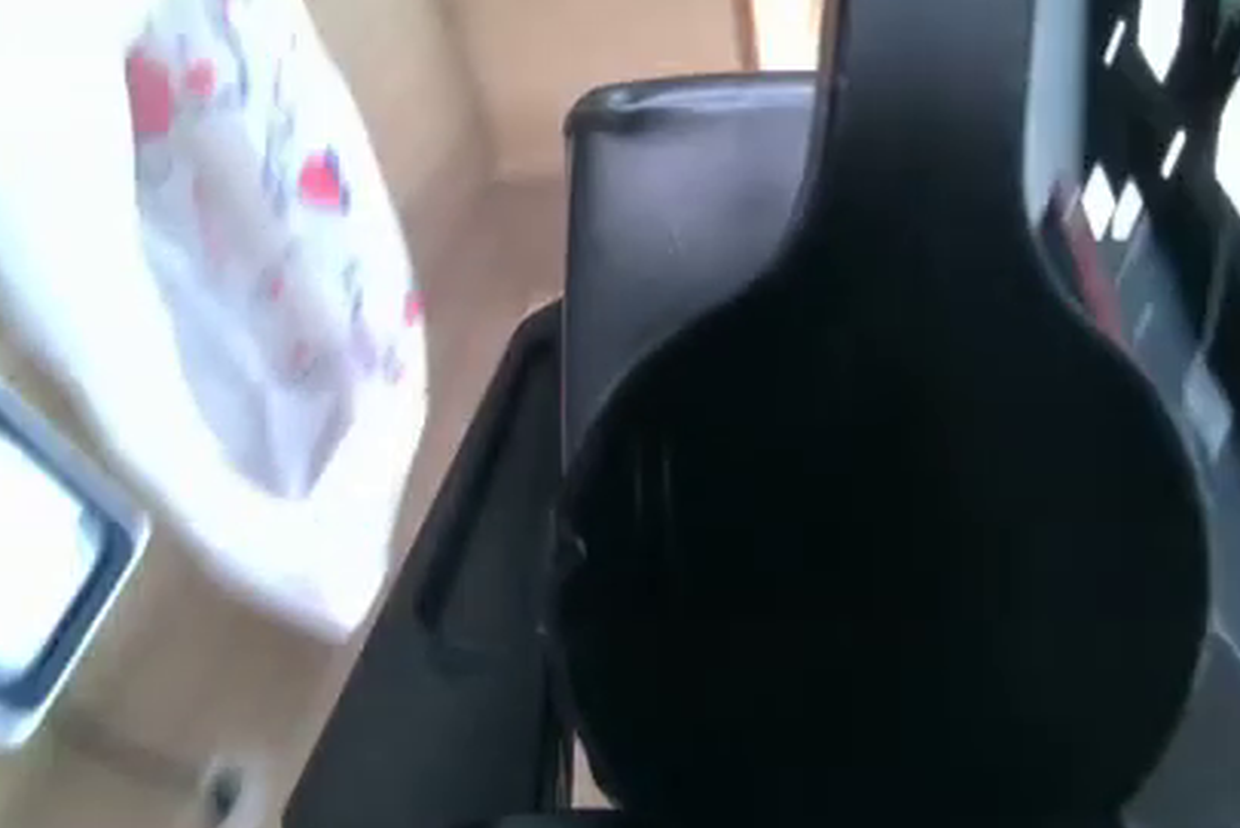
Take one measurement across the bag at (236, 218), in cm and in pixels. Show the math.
Actual size ≈ 18.2 cm
Edge pixels: (16, 329), (371, 151)
Size in the image = √((371 - 16)² + (329 - 151)²) = 397 px
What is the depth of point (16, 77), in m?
0.351
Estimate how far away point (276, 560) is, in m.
0.480
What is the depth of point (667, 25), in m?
0.820
